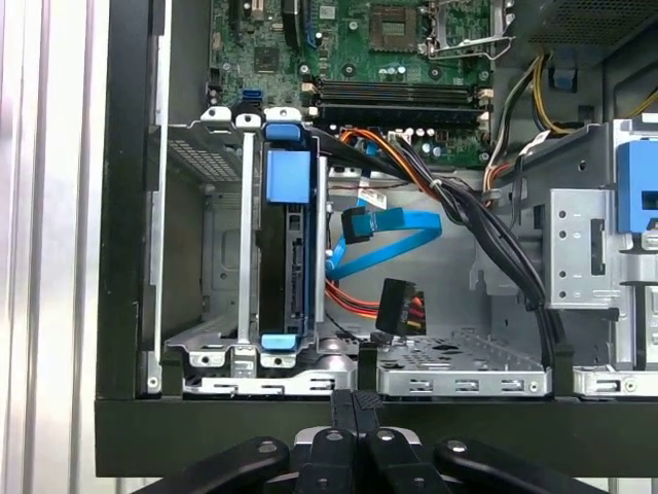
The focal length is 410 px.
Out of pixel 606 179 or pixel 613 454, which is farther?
pixel 606 179

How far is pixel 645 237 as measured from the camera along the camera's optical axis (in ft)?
0.671

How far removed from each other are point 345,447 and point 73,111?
38.9cm

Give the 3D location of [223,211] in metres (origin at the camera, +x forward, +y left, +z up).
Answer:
(0.359, 0.090, 0.035)

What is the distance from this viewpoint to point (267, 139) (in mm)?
211

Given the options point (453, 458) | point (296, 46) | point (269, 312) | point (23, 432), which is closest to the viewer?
point (453, 458)

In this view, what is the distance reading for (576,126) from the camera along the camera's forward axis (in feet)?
1.190

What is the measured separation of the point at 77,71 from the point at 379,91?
273 millimetres

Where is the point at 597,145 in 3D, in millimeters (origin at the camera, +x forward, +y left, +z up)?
(219, -147, 57)

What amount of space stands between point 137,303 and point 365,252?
0.217 metres

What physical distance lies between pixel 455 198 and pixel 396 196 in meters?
0.077

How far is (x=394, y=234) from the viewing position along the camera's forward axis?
0.367 meters

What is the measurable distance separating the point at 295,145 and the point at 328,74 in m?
0.173

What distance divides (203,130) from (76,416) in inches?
11.64

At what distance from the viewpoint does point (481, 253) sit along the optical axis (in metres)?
0.303

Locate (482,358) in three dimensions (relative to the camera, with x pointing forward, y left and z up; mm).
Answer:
(271, -104, -71)

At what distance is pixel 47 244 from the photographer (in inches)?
14.13

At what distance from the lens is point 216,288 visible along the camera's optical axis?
0.355 meters

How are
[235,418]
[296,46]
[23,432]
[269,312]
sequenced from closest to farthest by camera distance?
1. [235,418]
2. [269,312]
3. [296,46]
4. [23,432]

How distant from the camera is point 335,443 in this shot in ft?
0.365

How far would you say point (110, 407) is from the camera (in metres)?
0.184
